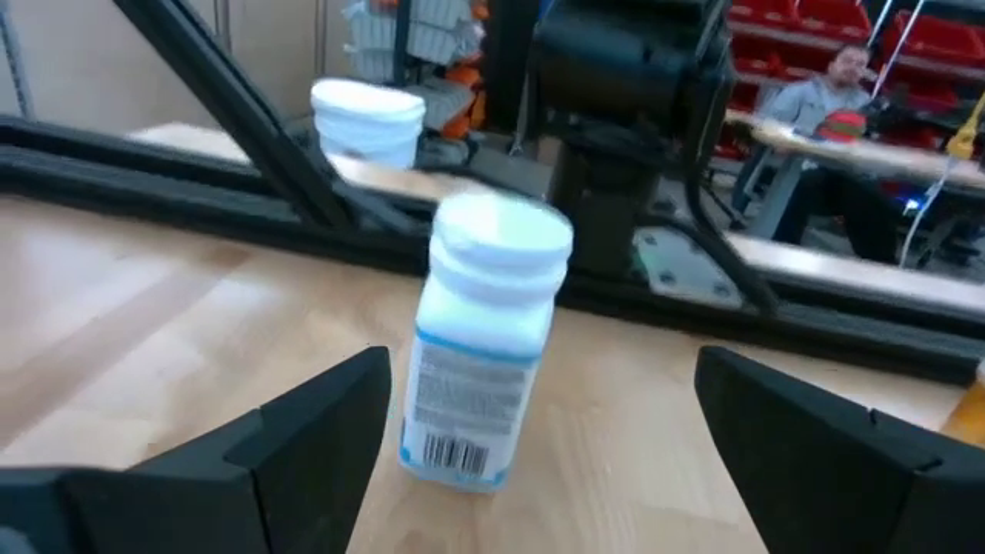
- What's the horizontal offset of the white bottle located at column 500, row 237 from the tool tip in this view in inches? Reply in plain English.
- Relative to the jaws, the side-to-side position of the white bottle is 0.4 inches left.
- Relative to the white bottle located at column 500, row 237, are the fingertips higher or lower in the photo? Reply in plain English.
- In the photo, the fingertips appear lower than the white bottle located at column 500, row 237.
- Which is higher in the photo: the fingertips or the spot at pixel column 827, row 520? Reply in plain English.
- The fingertips are higher in the photo.
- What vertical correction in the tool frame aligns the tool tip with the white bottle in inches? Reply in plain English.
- The TCP, moving up or down in the tool frame to center on the white bottle, needs to go 0.9 inches up.
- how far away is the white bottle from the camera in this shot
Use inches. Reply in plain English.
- The distance from the camera to the white bottle is 4.9 inches.
